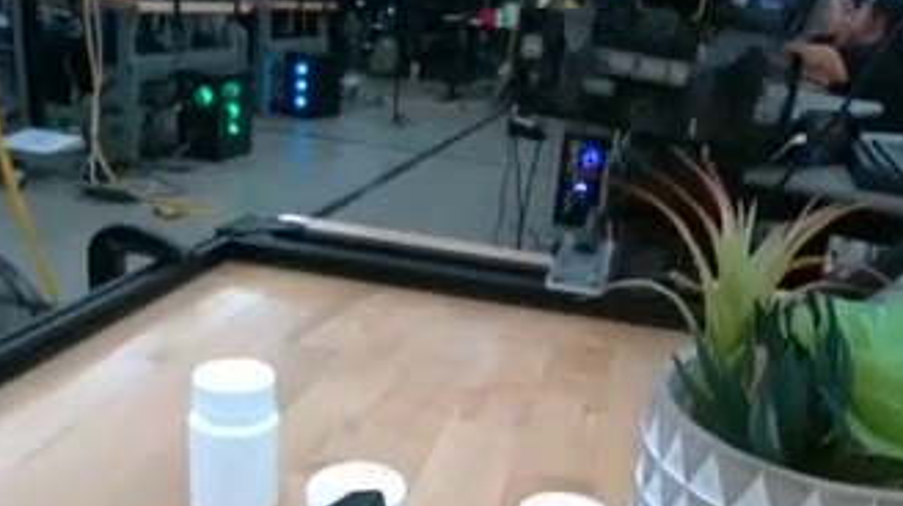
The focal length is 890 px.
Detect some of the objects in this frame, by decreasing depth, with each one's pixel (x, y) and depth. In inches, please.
1. black computer tower: [312, 81], 191.1 in
2. black computer tower: [216, 125], 183.3 in

